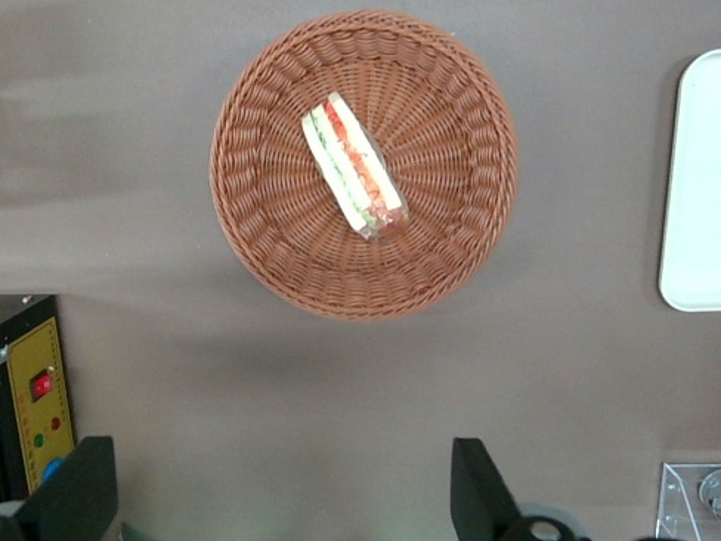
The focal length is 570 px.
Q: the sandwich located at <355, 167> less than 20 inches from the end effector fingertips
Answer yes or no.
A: yes
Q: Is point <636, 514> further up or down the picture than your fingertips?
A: down
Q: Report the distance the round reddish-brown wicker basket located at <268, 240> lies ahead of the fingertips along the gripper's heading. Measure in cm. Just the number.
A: 44.2
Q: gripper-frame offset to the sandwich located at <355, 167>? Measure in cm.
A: right: 3.6, then up: 7.8, then forward: 35.7
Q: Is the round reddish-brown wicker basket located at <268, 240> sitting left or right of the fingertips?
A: left
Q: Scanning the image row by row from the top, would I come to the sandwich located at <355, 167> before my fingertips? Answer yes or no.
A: yes
